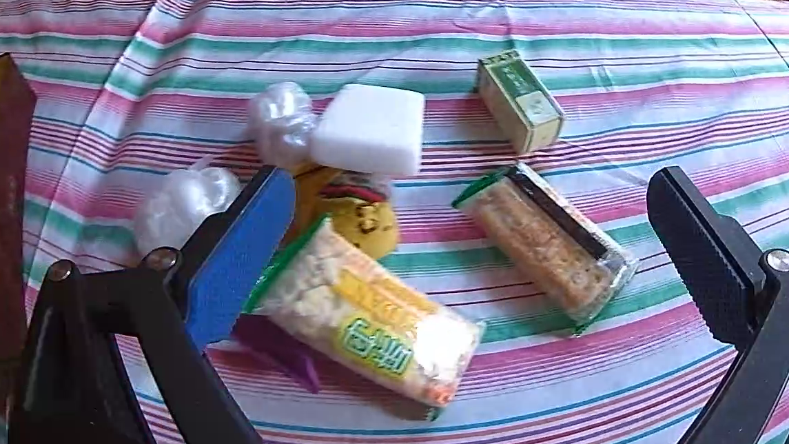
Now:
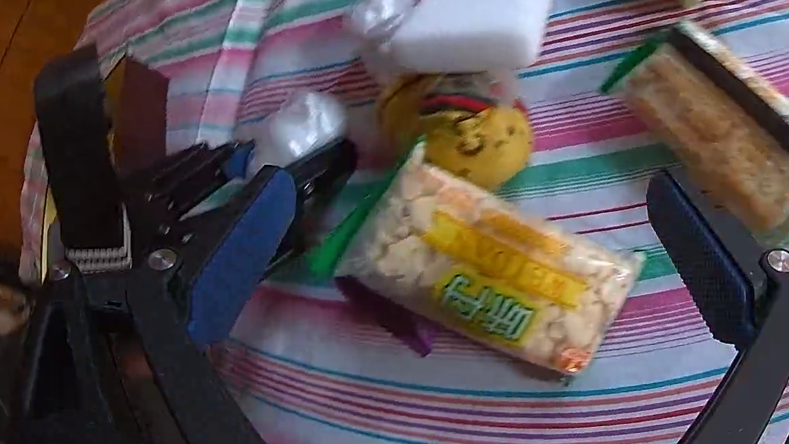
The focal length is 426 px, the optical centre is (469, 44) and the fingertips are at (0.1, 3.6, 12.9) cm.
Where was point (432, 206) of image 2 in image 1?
[339, 265]
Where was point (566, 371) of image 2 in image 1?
[436, 404]
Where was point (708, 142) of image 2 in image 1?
[533, 246]
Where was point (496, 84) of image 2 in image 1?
[383, 185]
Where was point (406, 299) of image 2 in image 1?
[312, 338]
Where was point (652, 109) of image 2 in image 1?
[491, 221]
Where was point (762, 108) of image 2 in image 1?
[575, 227]
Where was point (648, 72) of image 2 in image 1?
[489, 195]
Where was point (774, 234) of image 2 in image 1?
[585, 309]
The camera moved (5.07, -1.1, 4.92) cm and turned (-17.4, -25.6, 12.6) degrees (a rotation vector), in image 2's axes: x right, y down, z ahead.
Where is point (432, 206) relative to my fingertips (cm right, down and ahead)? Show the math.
Same point in image 1: (339, 265)
Lens distortion: too large to triangulate
Depth ≈ 13.4 cm
Right of the camera ≈ -1.2 cm
Down from the camera ≈ 5.4 cm
From the fingertips = (right, down, depth) - fingertips = (-1.2, 5.4, 13.4) - (0.1, 3.6, 12.9) = (-1.3, 1.8, 0.5) cm
Between the fingers? no
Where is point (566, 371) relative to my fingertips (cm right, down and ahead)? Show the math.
Same point in image 1: (436, 404)
Lens distortion: too large to triangulate
Depth ≈ 11.5 cm
Right of the camera ≈ 3.4 cm
Down from the camera ≈ 11.6 cm
From the fingertips = (right, down, depth) - fingertips = (3.4, 11.6, 11.5) - (0.1, 3.6, 12.9) = (3.3, 8.0, -1.4) cm
Between the fingers? no
